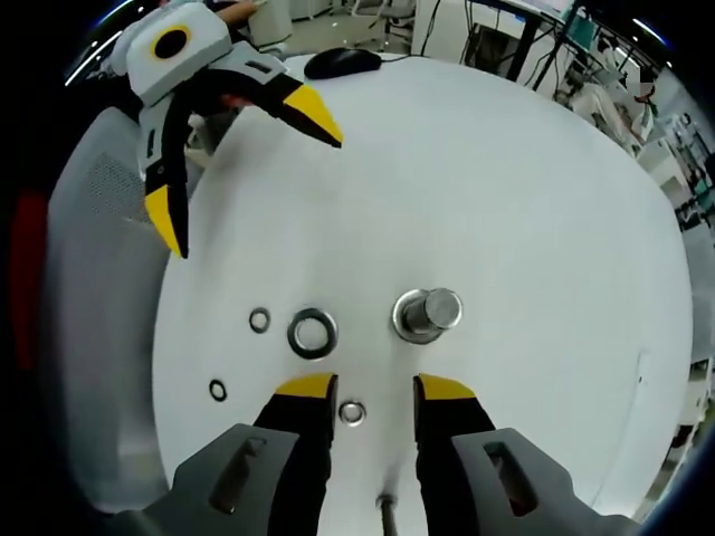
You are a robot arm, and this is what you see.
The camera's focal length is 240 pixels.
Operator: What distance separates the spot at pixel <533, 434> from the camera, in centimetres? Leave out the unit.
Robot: 12.9
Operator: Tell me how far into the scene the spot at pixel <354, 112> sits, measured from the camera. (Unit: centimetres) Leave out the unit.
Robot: 21.6
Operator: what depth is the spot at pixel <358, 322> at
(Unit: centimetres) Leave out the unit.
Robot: 16.0
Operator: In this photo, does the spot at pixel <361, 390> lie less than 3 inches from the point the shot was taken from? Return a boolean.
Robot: False
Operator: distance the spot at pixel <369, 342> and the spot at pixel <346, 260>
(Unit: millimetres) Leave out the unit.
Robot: 60
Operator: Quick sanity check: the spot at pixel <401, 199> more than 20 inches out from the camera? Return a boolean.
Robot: False
